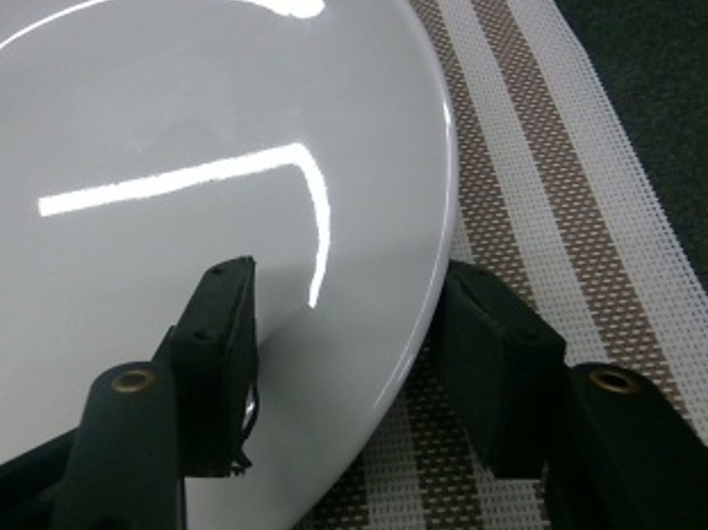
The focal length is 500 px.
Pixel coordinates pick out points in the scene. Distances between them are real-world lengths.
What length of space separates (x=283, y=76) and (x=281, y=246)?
5.2 cm

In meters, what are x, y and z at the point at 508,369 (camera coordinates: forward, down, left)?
(0.071, 0.014, -0.021)

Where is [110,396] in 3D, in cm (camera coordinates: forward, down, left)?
(5.9, 1.7, 3.1)

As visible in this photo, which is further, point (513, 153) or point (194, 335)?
point (513, 153)

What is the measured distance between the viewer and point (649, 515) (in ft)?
0.165

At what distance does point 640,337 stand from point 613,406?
0.204ft

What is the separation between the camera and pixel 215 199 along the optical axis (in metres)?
0.122

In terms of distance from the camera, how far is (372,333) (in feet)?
0.281

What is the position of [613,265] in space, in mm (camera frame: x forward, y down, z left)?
(128, 0, -63)

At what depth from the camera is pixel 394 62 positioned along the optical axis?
10.5 centimetres

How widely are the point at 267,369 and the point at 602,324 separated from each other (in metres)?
0.079

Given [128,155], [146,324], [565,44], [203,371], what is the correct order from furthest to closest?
1. [565,44]
2. [128,155]
3. [146,324]
4. [203,371]

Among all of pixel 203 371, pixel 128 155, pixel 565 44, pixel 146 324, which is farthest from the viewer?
pixel 565 44

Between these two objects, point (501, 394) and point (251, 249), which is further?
point (251, 249)

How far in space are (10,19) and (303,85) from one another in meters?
0.121

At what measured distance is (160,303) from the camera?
0.106m

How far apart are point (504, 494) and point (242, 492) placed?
5.6 centimetres

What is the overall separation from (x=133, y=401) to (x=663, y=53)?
3.756 feet

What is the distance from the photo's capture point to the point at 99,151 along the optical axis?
0.141 meters

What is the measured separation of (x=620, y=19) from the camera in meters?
1.008

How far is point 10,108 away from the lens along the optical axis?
153 mm

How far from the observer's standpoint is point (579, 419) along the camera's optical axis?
6.6cm

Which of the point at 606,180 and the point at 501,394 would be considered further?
the point at 606,180
